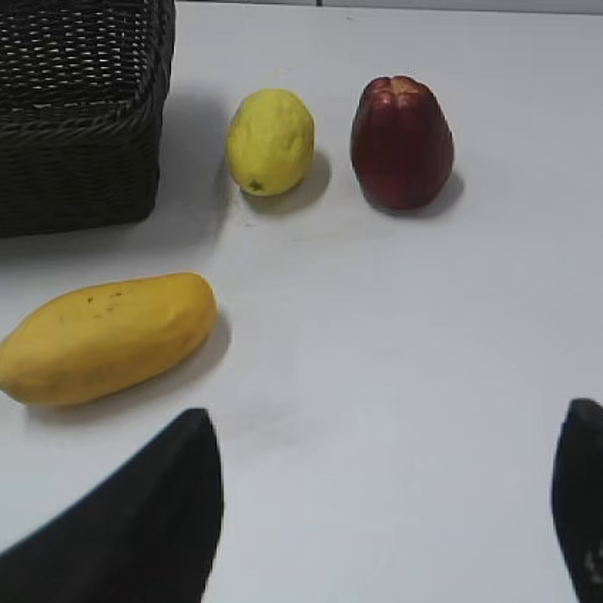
1. If your gaze crosses the photo side to side and lands on the apple later than the lemon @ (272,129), which edge is it heading toward, left or right?
Right.
2. Suppose a bug flipped the camera feed horizontally. Would the apple then show up to the right or left of the lemon?
Left.
